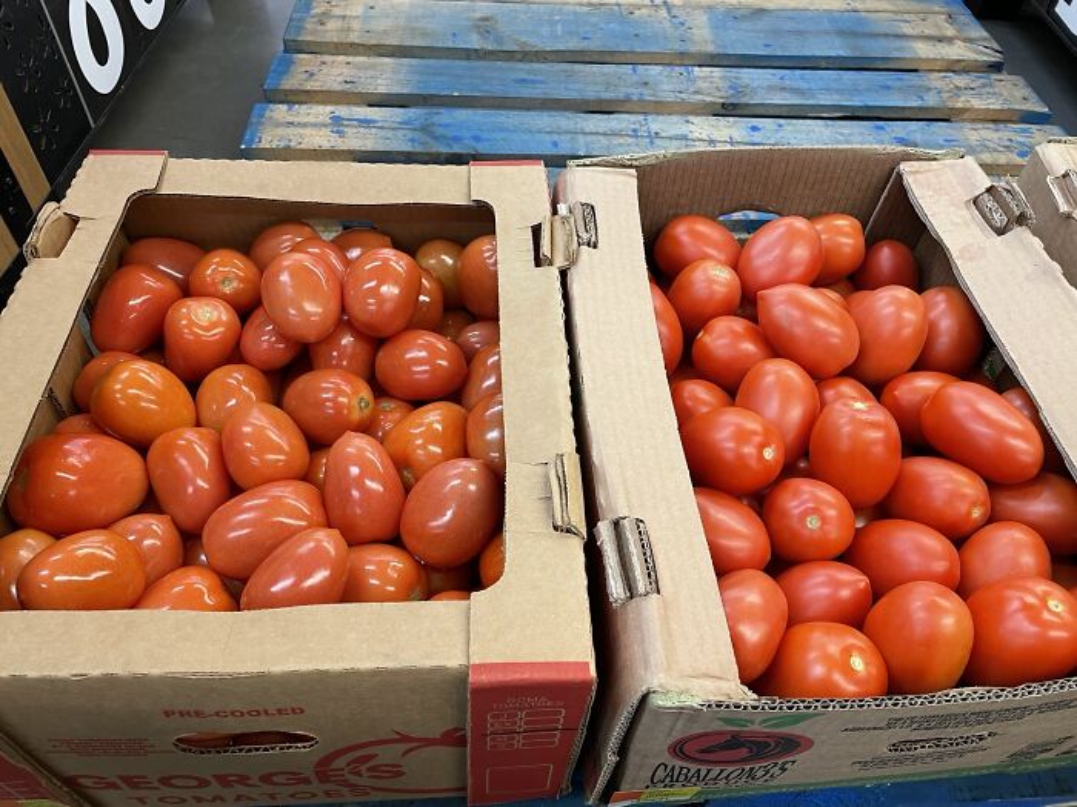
Between the shiny red tomato near (76, 483) and the spot at (493, 615), the one that comes first in depth is the spot at (493, 615).
Between the roma tomato near (825, 664) and the spot at (522, 254), the one that comes first in depth is the roma tomato near (825, 664).
Between the spot at (1046, 526) and the spot at (848, 200), the one that comes first in depth is the spot at (1046, 526).
Measured in 3D, the distance from the shiny red tomato near (76, 483) to the roma tomato near (825, 664) is 18.3 inches.
